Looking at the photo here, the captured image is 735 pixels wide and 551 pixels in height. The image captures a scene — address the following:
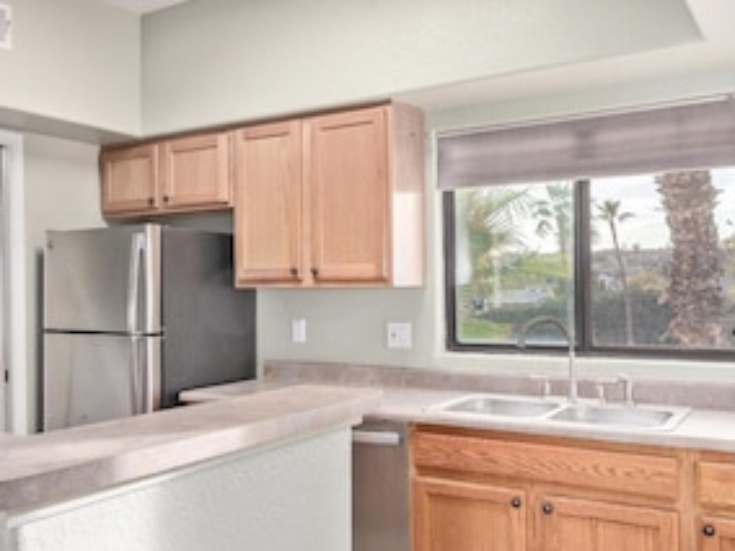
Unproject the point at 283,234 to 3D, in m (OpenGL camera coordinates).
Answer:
(-0.38, 0.18, -3.52)

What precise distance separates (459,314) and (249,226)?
39.8 inches

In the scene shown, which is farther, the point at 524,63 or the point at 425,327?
the point at 425,327

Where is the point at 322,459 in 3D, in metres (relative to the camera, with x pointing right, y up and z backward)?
(-0.09, -0.34, -1.47)

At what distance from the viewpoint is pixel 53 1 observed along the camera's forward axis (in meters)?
3.47

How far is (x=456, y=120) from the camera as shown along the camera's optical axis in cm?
351

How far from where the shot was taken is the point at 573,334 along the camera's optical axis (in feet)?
10.9

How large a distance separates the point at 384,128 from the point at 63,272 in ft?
5.27

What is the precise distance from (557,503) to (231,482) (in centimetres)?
176

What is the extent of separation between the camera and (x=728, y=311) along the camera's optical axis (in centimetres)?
306

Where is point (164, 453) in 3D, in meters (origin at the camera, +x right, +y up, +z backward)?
(-0.27, -0.24, -1.05)

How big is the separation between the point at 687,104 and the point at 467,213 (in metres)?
0.97

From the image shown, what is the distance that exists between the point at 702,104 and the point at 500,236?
92cm

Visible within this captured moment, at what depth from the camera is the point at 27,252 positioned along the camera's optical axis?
369cm

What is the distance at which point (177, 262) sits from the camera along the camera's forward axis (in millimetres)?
3505

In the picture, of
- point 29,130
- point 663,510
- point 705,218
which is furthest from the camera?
point 29,130

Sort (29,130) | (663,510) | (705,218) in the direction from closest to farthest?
(663,510) < (705,218) < (29,130)

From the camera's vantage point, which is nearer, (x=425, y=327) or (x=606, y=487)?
(x=606, y=487)

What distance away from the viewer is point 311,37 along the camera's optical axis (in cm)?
342

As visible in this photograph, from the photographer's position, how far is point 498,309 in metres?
3.50

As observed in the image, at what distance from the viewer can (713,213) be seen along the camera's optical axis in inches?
122

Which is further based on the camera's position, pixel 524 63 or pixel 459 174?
pixel 459 174

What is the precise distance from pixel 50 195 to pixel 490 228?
6.91ft
